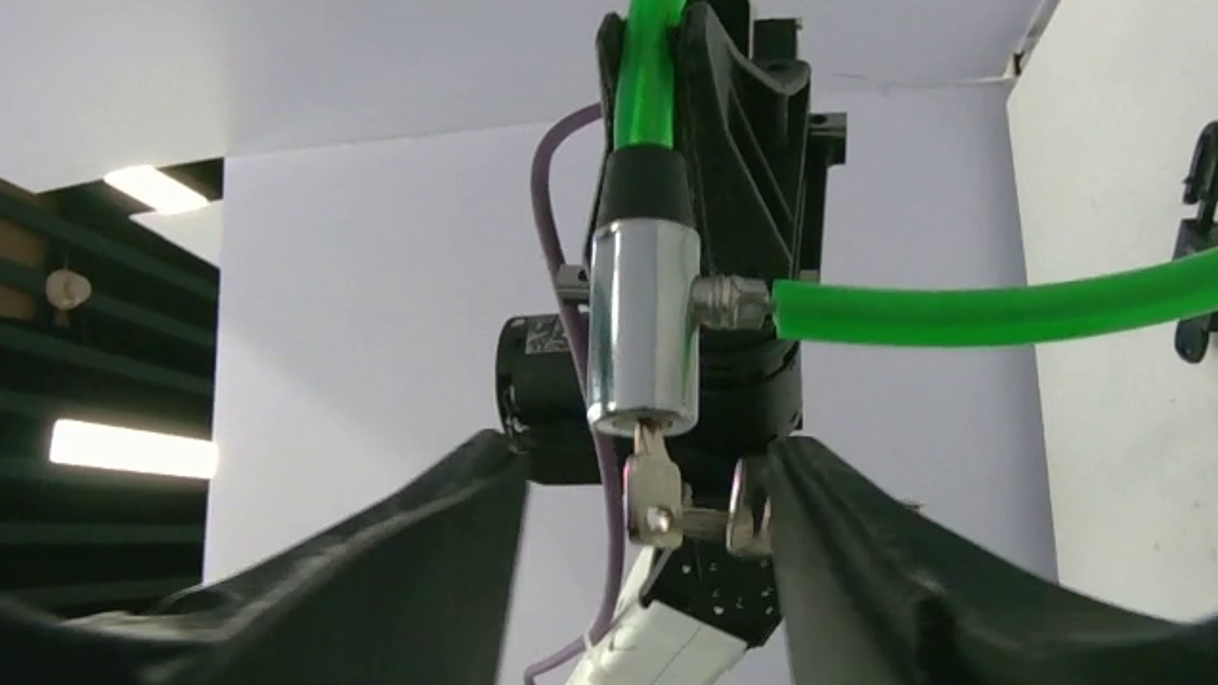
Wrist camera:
Question: need width of the cylinder at (647, 249)
Report lengths in centimetres.
Answer: 2

Question: Determine the length of the cylinder at (647, 249). Report lengths in centimetres.
Answer: 4

Question: distance from camera to the cylinder at (647, 249)? Report lengths in centimetres.
Answer: 16

